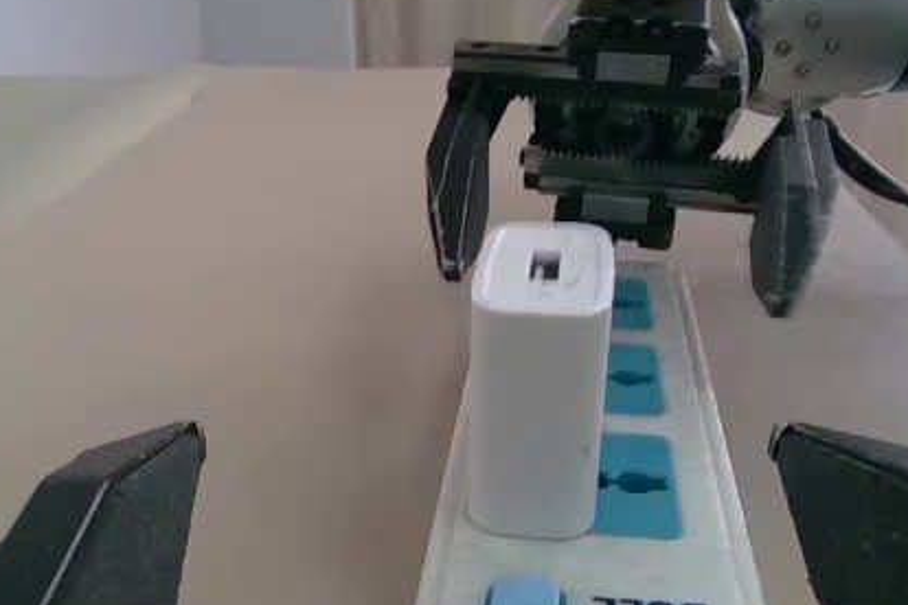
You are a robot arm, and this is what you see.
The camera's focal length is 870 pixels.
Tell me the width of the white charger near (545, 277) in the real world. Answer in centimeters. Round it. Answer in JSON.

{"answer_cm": 2}

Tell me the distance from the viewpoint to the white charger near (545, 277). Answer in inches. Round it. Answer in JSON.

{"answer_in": 6}

